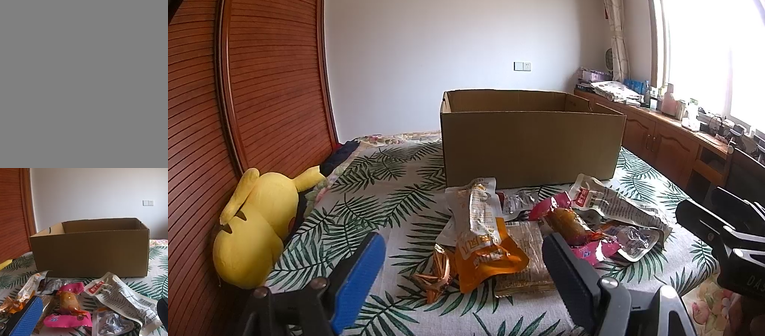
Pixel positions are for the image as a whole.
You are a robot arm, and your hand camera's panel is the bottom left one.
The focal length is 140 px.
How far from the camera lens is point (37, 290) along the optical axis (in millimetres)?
300

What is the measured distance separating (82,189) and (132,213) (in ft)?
2.941

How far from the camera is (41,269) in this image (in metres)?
0.385

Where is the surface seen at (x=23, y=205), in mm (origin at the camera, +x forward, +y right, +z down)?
(1285, -639, -489)

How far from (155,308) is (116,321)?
2.64 inches

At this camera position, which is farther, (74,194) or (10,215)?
(74,194)

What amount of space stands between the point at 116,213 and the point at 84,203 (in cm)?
53.2

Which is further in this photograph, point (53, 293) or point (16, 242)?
point (16, 242)

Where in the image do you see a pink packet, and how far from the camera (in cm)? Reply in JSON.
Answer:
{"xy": [67, 320], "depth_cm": 19.4}

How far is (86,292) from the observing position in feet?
0.902

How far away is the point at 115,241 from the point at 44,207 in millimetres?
2291

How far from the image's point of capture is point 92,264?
341mm

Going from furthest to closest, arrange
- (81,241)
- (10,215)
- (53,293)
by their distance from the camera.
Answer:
(10,215) > (81,241) > (53,293)

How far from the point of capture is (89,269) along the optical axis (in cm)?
34.8

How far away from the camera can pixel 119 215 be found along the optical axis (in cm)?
207.6

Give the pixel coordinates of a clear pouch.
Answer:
(111, 322)

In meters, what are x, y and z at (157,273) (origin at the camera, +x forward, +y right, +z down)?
(0.330, 0.199, 0.056)

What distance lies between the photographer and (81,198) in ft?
6.940

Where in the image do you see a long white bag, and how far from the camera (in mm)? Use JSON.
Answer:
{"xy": [123, 299], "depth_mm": 223}

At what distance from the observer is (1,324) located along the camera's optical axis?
0.219 ft
